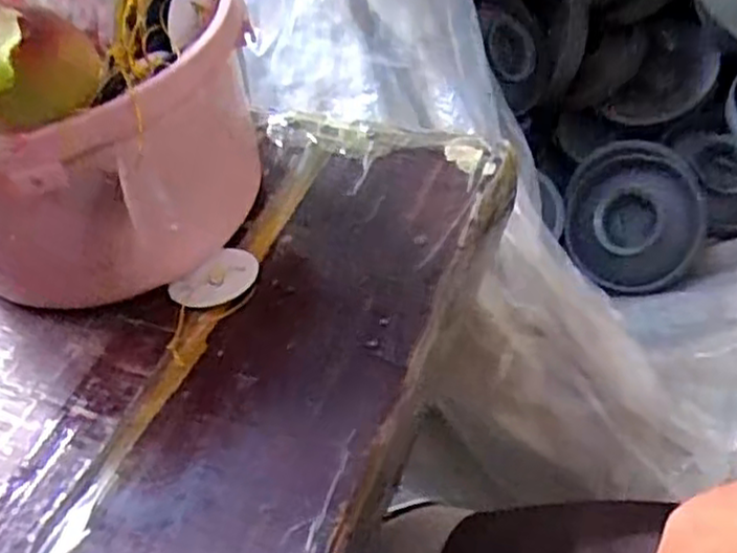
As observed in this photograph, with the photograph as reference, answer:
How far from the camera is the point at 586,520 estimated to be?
478 millimetres

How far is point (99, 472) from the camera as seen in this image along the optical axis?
0.404 m

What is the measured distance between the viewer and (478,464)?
24.14 inches

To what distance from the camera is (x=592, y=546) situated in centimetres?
44.9

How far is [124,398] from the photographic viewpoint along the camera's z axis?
433 mm

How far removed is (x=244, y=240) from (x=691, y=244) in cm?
50.0

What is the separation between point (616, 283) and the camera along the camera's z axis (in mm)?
781

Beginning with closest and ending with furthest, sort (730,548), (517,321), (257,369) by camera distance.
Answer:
(730,548), (257,369), (517,321)

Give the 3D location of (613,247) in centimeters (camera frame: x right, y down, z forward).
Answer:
(24.8, -2.9, 79.0)

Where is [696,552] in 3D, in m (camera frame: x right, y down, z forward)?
(0.103, 0.087, 0.244)

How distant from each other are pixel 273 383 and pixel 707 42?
69.6 centimetres

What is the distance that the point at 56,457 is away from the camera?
0.412 m

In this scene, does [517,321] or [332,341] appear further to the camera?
[517,321]

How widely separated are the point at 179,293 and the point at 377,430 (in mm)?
161

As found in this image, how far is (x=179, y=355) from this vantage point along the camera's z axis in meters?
0.446

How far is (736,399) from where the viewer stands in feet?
2.356

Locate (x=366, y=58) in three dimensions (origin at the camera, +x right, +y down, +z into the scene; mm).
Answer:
(-1, -176, 641)

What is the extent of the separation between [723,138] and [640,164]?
0.339 feet

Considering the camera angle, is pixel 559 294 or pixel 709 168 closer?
pixel 559 294

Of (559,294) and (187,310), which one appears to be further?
(559,294)

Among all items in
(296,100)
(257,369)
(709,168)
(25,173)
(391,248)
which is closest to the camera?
(25,173)

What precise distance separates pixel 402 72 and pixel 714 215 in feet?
1.264

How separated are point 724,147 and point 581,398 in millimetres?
405
